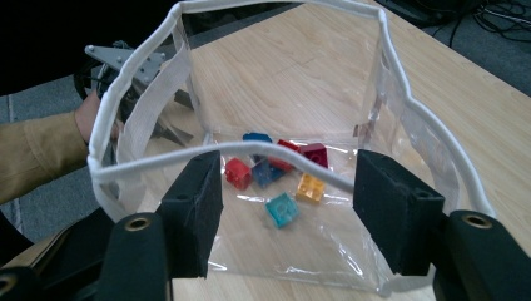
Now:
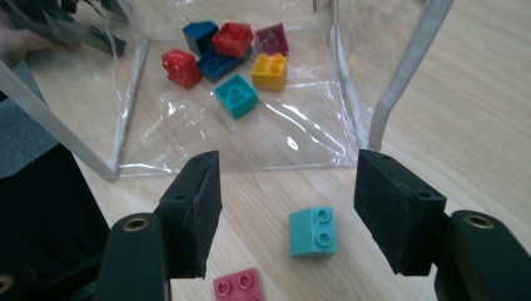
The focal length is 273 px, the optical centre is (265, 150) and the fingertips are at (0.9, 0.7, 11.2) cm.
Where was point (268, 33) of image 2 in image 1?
[313, 153]
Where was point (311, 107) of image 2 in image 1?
[342, 227]
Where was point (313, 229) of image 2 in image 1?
out of view
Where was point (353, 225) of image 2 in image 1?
out of view
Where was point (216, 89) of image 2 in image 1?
[266, 204]
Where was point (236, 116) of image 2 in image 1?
[279, 225]
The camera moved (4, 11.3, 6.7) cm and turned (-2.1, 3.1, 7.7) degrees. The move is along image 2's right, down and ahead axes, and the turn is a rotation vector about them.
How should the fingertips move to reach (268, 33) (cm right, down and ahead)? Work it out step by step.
Match in image 1: (313, 153)
Lens distortion: small
With the camera's turn undone = (313, 153) rotated by (2.1, -3.1, -7.7) degrees = (297, 138)
Parallax in y = 138 - 33 = 105 px
Pixels from centre = 138 - 150 = -12 px
Depth = (focal length * move down - pixels from centre * move ahead) / parallax = (273 * 11.3 - (-12) * 6.7) / 105 = (3084.9 - (-80.4)) / 105 = 3165.3 / 105 = 30.1 cm
Right of the camera = (x - centre x) * depth / focal length = (268 - 265) * 30.1 / 273 = 0.3 cm
Down from the camera = (y - centre y) * depth / focal length = (33 - 150) * 30.1 / 273 = -12.9 cm
From the fingertips = (right, down, depth) - fingertips = (0.3, -12.9, 30.1) - (0.9, 0.7, 11.2) = (-0.6, -13.6, 18.9) cm
Would the fingertips close on that exact spot? no
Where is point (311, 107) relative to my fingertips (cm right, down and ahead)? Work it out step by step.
Match in image 1: (342, 227)
Lens distortion: small
With the camera's turn undone = (342, 227) rotated by (2.1, -3.1, -7.7) degrees = (334, 206)
Parallax in y = 206 - 107 = 99 px
Pixels from centre = 206 - 150 = 56 px
Depth = (focal length * move down - pixels from centre * move ahead) / parallax = (273 * 11.3 - 56 * 6.7) / 99 = (3084.9 - 375.2) / 99 = 2709.7 / 99 = 27.4 cm
Right of the camera = (x - centre x) * depth / focal length = (311 - 265) * 27.4 / 273 = 4.6 cm
Down from the camera = (y - centre y) * depth / focal length = (107 - 150) * 27.4 / 273 = -4.3 cm
From the fingertips = (right, down, depth) - fingertips = (4.6, -4.3, 27.4) - (0.9, 0.7, 11.2) = (3.7, -5.0, 16.2) cm
Would the fingertips close on that exact spot? no
